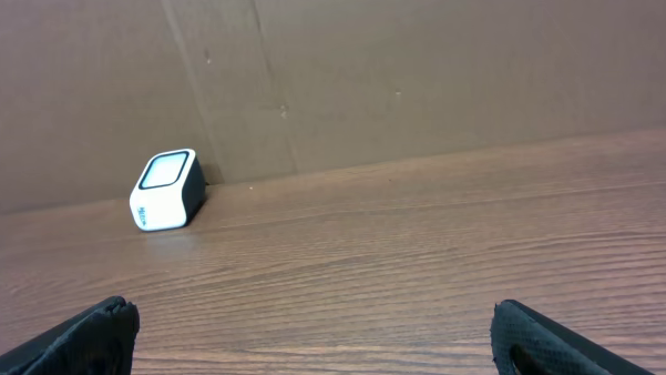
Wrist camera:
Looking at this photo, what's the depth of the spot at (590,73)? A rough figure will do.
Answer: ~530 millimetres
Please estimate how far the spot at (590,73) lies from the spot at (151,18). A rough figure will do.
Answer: ~677 millimetres
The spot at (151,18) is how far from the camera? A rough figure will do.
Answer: ~564 millimetres
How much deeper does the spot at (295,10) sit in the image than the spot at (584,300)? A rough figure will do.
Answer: ~235 millimetres
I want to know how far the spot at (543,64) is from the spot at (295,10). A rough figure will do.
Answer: ~376 millimetres
